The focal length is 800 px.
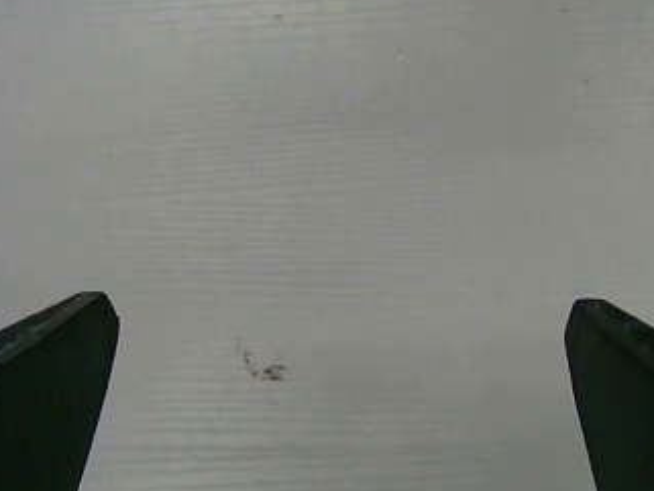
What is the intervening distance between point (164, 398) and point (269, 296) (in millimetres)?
56

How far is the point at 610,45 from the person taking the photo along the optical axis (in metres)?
0.28

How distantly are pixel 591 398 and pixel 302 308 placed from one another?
16.9 centimetres

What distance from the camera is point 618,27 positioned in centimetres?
27.5

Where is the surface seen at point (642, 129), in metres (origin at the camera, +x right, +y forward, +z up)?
(0.113, 0.279, 0.042)

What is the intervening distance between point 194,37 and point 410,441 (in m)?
0.17

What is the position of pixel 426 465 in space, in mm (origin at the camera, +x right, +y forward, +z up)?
(38, 300, -83)

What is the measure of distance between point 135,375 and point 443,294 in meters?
0.12

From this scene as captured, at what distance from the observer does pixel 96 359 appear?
0.473ft

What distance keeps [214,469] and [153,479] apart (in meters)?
0.02

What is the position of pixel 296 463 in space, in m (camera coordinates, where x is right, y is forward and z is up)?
(-0.011, 0.304, -0.082)

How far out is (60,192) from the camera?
0.969ft

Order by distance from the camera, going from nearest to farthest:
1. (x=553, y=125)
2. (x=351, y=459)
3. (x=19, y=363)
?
1. (x=19, y=363)
2. (x=553, y=125)
3. (x=351, y=459)

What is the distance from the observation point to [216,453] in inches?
12.00

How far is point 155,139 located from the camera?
0.29 metres

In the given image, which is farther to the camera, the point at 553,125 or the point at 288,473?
the point at 288,473

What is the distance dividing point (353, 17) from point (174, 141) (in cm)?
7.8

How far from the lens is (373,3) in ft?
0.92

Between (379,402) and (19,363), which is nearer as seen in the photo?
(19,363)

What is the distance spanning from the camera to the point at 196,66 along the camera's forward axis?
0.939ft

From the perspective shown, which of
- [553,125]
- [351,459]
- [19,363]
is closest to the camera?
[19,363]

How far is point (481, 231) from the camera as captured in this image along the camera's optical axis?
287 mm
